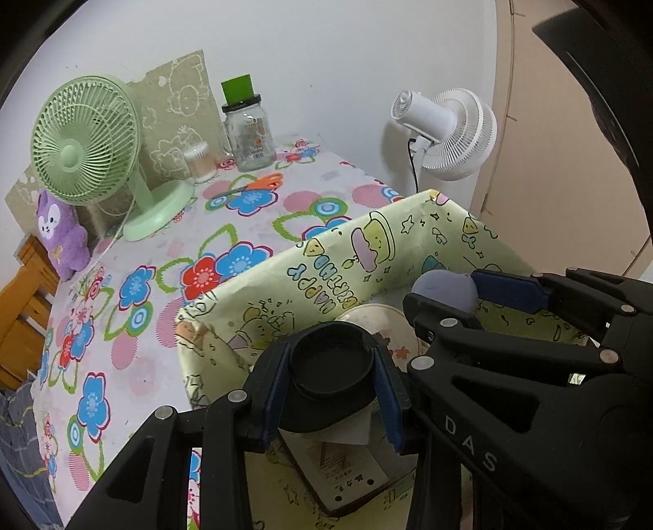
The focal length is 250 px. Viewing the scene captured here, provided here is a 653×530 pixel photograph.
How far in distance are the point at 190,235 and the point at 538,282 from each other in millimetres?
393

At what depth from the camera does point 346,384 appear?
0.361 feet

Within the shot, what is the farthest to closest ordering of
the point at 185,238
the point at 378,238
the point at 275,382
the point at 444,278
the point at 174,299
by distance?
the point at 185,238, the point at 174,299, the point at 378,238, the point at 444,278, the point at 275,382

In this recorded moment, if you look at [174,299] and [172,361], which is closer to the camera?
[172,361]

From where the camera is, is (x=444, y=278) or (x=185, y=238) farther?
(x=185, y=238)

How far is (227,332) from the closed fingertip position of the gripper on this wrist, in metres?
0.065

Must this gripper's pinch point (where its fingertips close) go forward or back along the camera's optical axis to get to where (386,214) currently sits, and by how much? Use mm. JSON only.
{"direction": "forward", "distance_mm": 24}

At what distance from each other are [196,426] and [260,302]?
8.6 cm

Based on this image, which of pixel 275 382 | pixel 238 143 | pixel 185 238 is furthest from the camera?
pixel 238 143

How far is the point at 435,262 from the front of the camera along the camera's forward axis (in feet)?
0.622

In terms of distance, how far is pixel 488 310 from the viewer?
154 mm

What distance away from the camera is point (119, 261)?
322mm

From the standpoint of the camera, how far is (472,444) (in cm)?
4.1

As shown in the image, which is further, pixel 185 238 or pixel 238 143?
pixel 238 143

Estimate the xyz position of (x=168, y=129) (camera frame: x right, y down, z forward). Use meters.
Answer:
(-0.338, -0.327, 0.372)

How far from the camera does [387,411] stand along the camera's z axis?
3.14 inches

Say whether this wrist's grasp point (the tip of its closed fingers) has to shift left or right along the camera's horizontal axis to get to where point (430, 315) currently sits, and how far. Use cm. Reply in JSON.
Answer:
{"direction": "right", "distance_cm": 4.6}

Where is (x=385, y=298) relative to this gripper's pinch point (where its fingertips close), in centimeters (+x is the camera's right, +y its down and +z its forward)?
(4.7, -2.4, 7.7)

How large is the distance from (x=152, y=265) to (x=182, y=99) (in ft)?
1.174

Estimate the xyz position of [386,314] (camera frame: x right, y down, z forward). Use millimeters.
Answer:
(40, 21, 174)

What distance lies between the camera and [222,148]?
0.468m

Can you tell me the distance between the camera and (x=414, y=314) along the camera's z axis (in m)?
0.126

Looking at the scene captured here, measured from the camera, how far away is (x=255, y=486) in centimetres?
7.5

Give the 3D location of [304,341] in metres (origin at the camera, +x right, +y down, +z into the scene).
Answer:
(-0.013, 0.028, 0.123)

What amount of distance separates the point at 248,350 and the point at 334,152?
62.4cm

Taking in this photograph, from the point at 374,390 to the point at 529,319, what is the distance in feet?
0.366

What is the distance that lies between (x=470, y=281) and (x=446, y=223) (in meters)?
0.050
